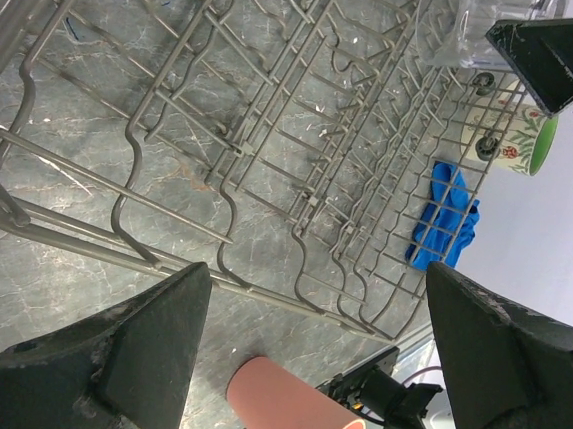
<question>If the two were slid sideways, each keeping its distance from the camera, until they overlapped in the picture, which of the salmon-pink tumbler at <292, 419> or the floral mug at <526, 131> would be on top?</question>
<answer>The salmon-pink tumbler.</answer>
<question>To reach the floral mug at <526, 131> from the image centre, should the gripper move towards or away from the image's right edge?</question>
<answer>Towards.</answer>
<question>With y measured downward from the top of the image, whose center has the higher y number, the floral mug at <526, 131> or the salmon-pink tumbler at <292, 419>?</question>
<answer>The salmon-pink tumbler.</answer>
<question>If motion from the floral mug at <526, 131>'s position to the salmon-pink tumbler at <292, 419>'s position continued one more equal step, would it end up to the left or right of the salmon-pink tumbler at <292, 419>?</question>
<answer>Left.</answer>
